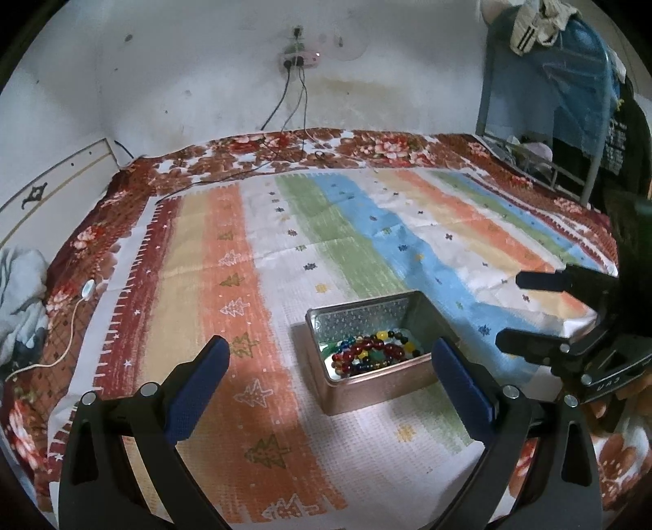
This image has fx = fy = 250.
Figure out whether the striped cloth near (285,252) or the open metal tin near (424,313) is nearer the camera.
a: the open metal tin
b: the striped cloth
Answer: a
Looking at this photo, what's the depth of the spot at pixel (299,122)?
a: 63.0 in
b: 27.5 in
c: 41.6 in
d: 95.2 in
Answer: c
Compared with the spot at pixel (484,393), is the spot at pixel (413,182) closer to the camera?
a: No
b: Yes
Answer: a
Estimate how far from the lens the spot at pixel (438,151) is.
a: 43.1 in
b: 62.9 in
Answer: a
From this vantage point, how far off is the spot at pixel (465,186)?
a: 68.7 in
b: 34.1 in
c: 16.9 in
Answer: b
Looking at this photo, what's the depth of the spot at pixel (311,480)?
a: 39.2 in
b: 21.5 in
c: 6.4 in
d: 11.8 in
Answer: c
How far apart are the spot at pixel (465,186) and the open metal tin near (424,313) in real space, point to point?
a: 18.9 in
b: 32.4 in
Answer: b
